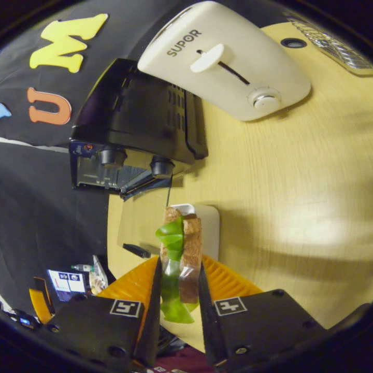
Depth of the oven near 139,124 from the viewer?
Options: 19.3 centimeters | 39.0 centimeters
19.3 centimeters
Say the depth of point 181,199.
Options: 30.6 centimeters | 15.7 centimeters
30.6 centimeters
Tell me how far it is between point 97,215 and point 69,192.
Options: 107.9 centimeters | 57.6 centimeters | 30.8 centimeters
30.8 centimeters
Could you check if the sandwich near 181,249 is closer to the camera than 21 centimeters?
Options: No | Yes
Yes
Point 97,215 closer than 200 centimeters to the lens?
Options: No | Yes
Yes
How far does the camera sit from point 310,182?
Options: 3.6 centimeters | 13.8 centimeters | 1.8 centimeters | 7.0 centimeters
13.8 centimeters
